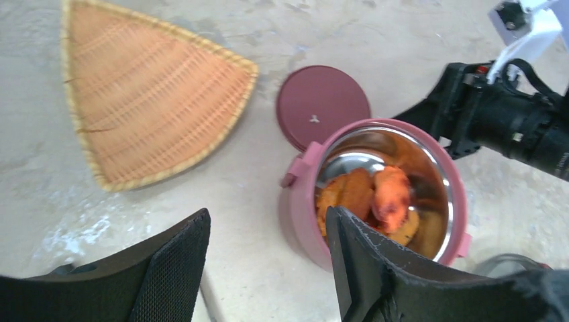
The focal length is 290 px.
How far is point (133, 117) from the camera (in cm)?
35.5
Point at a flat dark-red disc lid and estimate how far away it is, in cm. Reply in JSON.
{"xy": [322, 107], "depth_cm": 41.4}
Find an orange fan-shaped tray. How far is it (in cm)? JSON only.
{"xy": [147, 100], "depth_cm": 36.5}
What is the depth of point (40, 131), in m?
0.342
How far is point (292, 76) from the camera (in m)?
0.419
